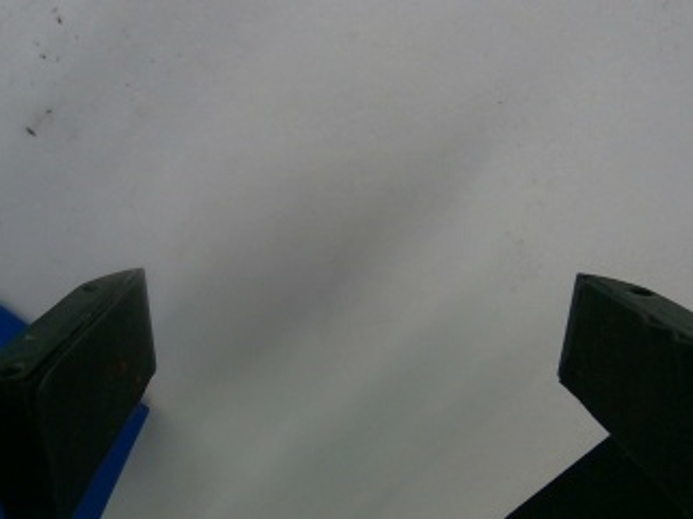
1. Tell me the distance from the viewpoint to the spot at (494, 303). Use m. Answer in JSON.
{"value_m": 0.192}
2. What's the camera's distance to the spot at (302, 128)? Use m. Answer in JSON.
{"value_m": 0.156}
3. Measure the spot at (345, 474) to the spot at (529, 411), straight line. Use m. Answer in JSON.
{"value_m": 0.084}
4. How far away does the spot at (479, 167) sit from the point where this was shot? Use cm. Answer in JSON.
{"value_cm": 17.3}
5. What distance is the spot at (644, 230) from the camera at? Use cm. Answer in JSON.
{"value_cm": 19.6}
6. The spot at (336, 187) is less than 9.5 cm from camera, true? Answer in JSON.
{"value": false}
